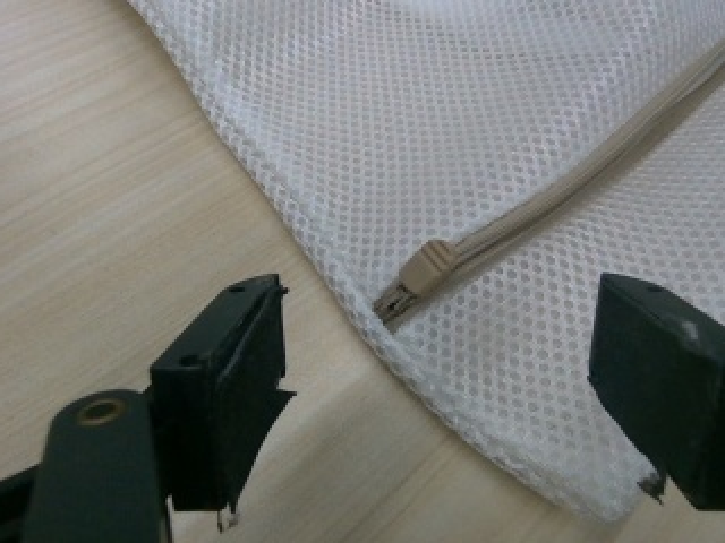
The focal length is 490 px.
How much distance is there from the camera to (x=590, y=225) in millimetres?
160

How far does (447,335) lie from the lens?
0.465ft

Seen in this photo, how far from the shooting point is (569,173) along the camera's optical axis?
0.556 ft

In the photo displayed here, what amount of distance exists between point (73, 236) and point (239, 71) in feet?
0.272

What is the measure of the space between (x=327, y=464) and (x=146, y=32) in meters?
0.185

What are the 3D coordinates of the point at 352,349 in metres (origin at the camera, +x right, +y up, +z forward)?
(-0.003, -0.023, 0.144)

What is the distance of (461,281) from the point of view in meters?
0.150

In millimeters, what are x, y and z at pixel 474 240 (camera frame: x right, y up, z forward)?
(36, 10, 154)

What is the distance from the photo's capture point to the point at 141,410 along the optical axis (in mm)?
66

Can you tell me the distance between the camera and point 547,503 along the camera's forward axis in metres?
0.124

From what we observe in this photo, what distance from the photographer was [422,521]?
0.122 metres

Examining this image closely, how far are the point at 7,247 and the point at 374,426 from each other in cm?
12.4

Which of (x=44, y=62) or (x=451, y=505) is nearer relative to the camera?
(x=451, y=505)

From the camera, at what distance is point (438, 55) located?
19.8 cm

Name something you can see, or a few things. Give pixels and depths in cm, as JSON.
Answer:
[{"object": "beige zip", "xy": [553, 209], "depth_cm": 16.3}]

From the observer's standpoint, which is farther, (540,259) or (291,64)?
(291,64)

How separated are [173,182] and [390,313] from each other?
0.287 ft

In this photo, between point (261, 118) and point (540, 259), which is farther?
point (261, 118)
